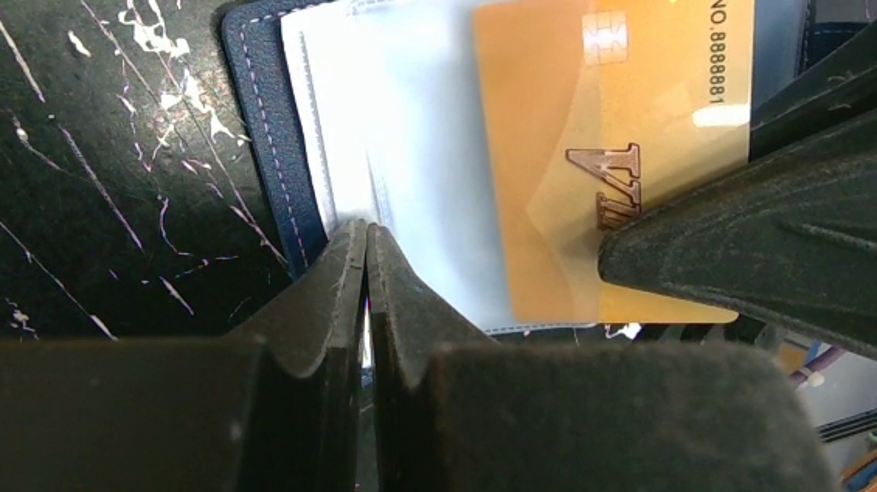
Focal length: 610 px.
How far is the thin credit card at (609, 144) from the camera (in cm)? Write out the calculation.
Physical size ≈ 5.3 cm
Edges: (489, 144), (747, 144)
Size in pixels = 747 − 489 = 258 px
Depth = focal length × physical size / size in pixels = 610 × 5.3 / 258 = 12.5 cm
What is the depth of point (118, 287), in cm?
12.5
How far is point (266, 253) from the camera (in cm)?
14.2
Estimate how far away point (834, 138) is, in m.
0.12
